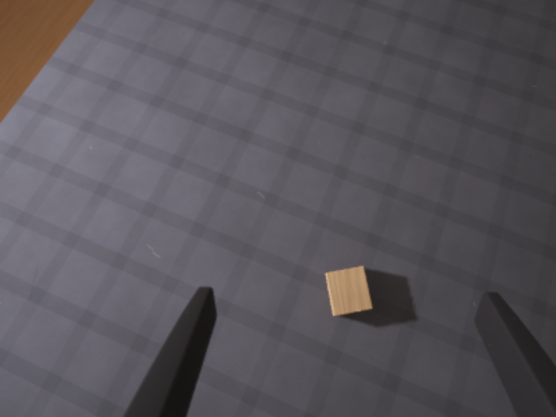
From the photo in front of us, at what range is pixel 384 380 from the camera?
221 millimetres

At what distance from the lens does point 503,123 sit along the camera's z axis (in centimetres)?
24.4

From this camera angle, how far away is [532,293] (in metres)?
0.219

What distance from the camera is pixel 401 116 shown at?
255 mm

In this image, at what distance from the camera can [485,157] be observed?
24.1cm

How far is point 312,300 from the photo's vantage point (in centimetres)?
23.5
